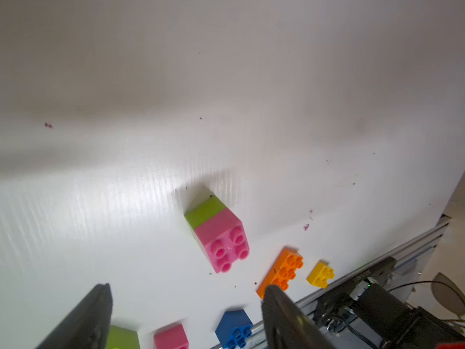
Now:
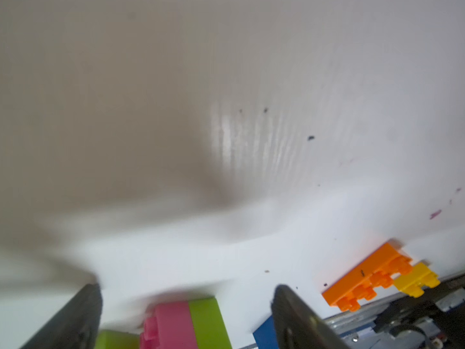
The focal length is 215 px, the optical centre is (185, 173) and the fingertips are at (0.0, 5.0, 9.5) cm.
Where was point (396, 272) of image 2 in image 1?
[296, 268]
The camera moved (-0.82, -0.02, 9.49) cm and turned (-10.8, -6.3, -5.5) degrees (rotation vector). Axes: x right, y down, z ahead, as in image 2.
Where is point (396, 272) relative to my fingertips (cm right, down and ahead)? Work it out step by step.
In image 1: (296, 268)
Lens distortion: small
Without the rotation = (296, 268) rotated by (10.8, 6.3, 5.5) degrees = (311, 238)
Shift in x = 311 - 396 = -85 px
Pixels from centre = 311 - 185 = 126 px
Depth = (focal length * move right - pixels from centre * move ahead) / shift = (215 * (-0.82) - 126 * 9.49) / (-85) = (-176.3 - 1195.74) / (-85) = -1372.04 / (-85) = 16.1 cm
Right of the camera ~ 15.8 cm
Down from the camera ~ 6.9 cm
Offset = (right, down, depth) - fingertips = (15.8, 6.9, 16.1) - (0.0, 5.0, 9.5) = (15.8, 1.9, 6.6) cm
Would the fingertips close on that exact spot? no
